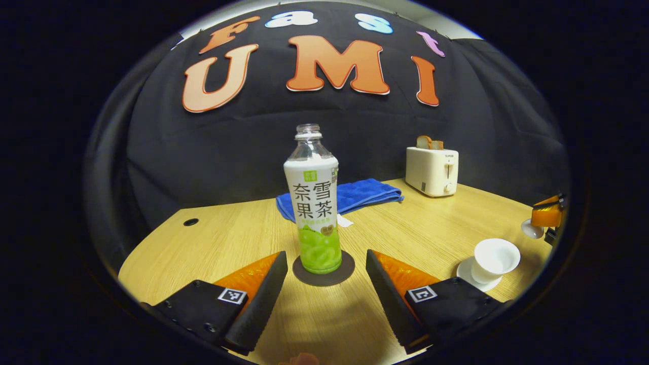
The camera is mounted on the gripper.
Looking through the camera, point x=360, y=64 is about 0.376m away.
